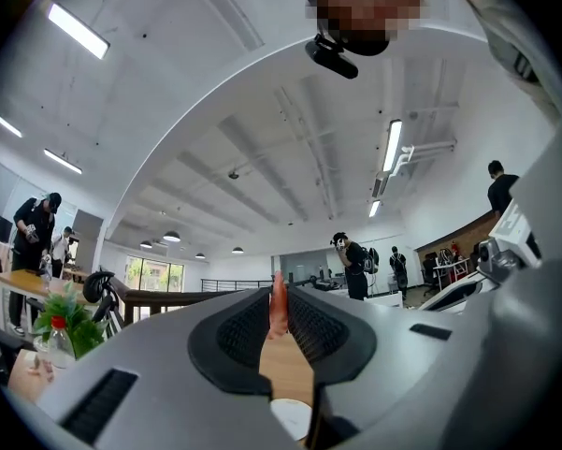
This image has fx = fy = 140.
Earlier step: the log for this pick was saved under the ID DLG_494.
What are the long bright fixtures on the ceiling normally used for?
They are used to light up the room.
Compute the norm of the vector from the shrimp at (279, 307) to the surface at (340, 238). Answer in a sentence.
It comes to 217 cm.
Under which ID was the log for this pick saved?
DLG_494
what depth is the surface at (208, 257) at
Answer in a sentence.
That's 715 cm.
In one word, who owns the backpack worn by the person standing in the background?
Unknown
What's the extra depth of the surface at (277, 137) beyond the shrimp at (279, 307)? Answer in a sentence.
The surface at (277, 137) sits 245 cm further back.
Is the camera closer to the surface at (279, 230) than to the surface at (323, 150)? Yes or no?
No
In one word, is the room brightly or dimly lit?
Brightly
